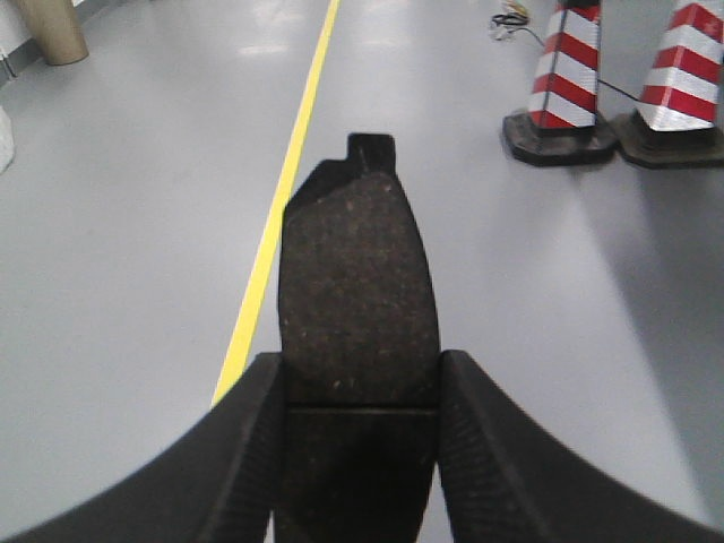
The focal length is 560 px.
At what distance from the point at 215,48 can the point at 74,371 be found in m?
2.38

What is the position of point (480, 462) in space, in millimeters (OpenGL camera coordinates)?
(20, -35, -93)

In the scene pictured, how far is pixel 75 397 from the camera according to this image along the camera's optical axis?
1.39 metres

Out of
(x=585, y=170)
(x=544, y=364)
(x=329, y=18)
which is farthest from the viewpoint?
(x=329, y=18)

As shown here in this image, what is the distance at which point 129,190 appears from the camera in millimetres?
2127

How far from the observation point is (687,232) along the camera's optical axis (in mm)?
1701

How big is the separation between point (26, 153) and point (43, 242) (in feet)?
2.54

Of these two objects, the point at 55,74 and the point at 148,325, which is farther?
the point at 55,74

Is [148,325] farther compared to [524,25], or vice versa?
[524,25]

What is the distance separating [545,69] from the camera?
77.58 inches

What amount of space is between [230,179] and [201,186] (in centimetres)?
10.7

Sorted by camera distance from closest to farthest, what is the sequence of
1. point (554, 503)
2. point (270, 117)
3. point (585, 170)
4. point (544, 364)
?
point (554, 503), point (544, 364), point (585, 170), point (270, 117)

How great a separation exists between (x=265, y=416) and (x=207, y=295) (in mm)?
1592

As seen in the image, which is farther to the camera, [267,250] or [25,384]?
[267,250]

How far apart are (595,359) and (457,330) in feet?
1.10

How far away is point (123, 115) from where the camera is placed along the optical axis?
2.66 metres

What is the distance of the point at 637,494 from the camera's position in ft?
0.25

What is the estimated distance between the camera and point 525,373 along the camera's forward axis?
1.35 meters

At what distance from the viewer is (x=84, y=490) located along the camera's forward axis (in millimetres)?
1191

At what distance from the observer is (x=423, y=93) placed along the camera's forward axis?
2581 mm

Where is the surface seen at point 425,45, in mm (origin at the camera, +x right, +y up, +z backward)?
(352, 1125, -3028)

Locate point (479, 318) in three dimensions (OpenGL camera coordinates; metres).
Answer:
(0.317, -0.173, -1.496)

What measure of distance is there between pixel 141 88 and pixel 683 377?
8.902 feet
